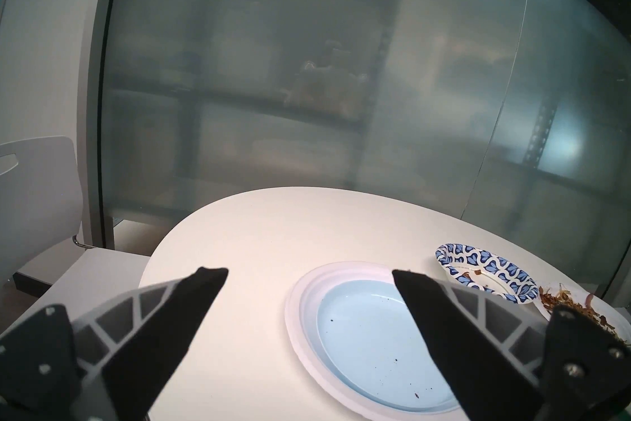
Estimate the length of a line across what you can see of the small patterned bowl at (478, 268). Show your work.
Physical size ≈ 18.1 cm
Edges: (435, 254), (538, 290)
Apparent size = √((538 − 435)² + (290 − 254)²) = 109 px
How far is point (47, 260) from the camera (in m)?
0.959
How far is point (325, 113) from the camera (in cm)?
87.7
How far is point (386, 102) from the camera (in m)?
0.874
